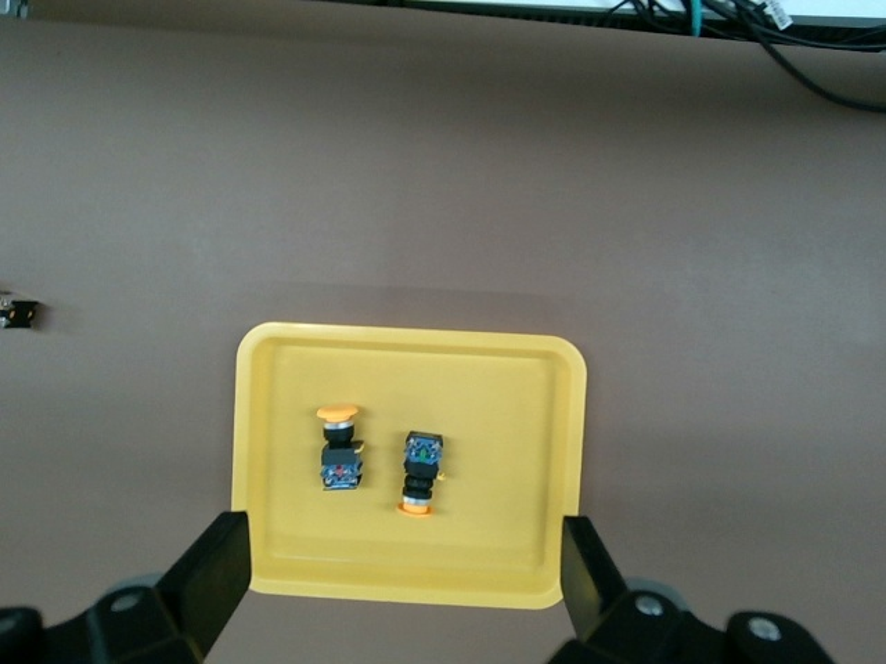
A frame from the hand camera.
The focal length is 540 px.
Side to side, the width of the yellow tray is about 0.330 m.
From where the picture was taken, the yellow tray is about 0.532 m away.
The depth of the yellow cap at x=337, y=414 is 0.505 m.
